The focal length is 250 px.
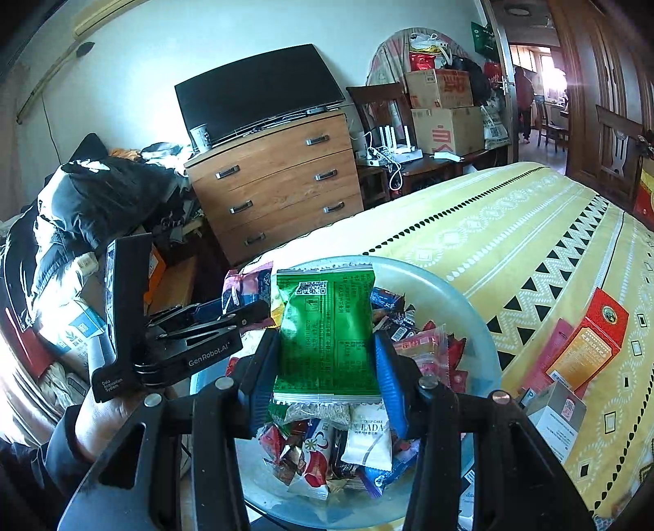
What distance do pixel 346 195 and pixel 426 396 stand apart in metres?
1.26

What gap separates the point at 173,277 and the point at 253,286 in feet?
2.70

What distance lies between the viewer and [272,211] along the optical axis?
1151mm

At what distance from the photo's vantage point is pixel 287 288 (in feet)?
0.46

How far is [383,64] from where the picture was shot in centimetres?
123.5

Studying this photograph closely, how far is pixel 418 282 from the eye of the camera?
337 mm

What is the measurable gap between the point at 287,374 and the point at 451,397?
75mm

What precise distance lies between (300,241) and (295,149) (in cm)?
61.5

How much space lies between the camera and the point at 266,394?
0.279ft

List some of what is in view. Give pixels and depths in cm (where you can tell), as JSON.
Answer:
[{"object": "white wall", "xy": [155, 61]}, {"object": "green packet", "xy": [327, 327], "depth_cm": 12.1}]

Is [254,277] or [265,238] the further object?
[265,238]

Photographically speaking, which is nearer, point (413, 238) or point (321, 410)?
point (321, 410)

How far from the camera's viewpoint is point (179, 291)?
2.597 feet

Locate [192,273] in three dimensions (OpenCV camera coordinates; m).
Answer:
(-0.524, 0.013, 0.881)

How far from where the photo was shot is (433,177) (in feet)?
4.37

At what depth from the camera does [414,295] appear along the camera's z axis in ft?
1.11

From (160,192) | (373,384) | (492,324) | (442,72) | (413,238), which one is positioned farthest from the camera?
(442,72)

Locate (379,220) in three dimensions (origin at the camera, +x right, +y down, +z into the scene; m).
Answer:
(0.143, -0.135, 0.654)
